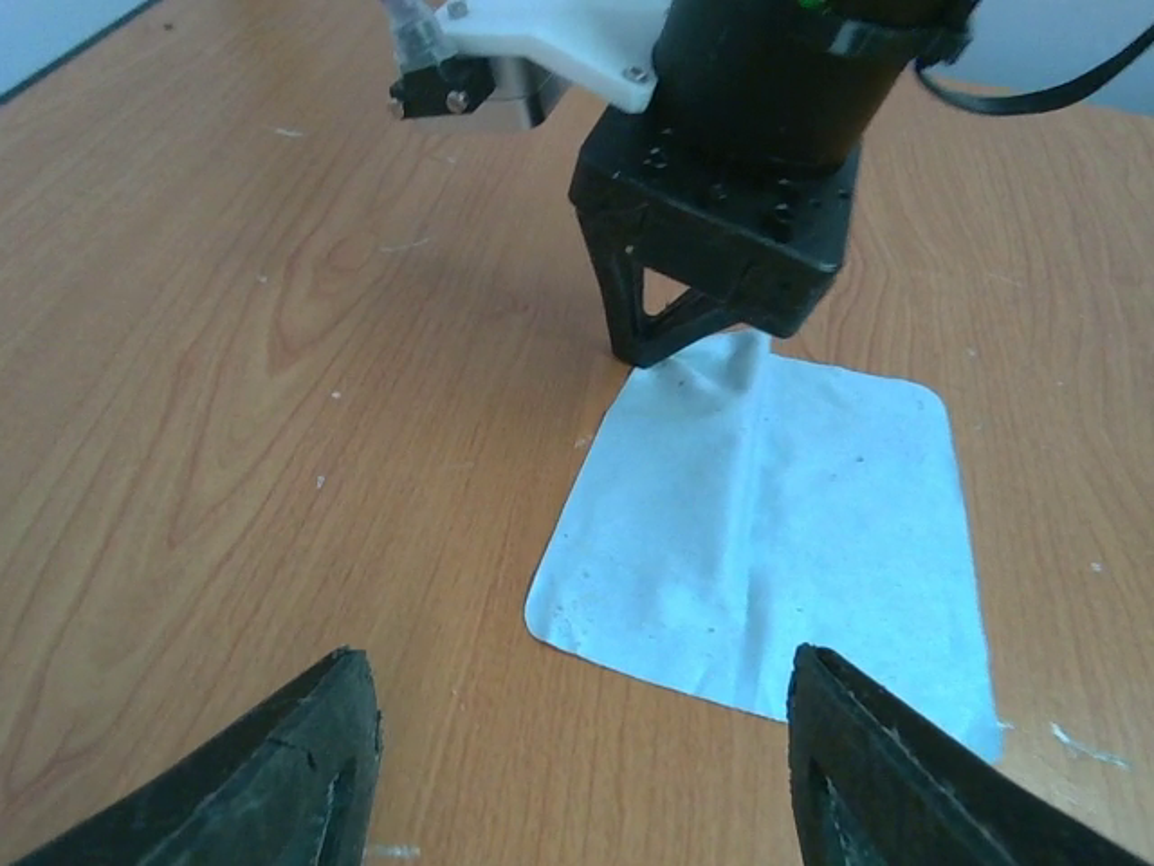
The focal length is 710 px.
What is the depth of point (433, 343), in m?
0.260
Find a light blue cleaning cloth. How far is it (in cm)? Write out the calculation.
Position in the image: (763, 506)
Opposite edges: (583, 468), (978, 597)
Apparent span = √((978 - 583)² + (597 - 468)²) = 416 px
True span ≈ 12.9 cm
Distance from the camera = focal length × true span / apparent span = 710 × 12.9 / 416 = 22.0 cm
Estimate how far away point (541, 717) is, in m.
0.181
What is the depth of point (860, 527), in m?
0.227
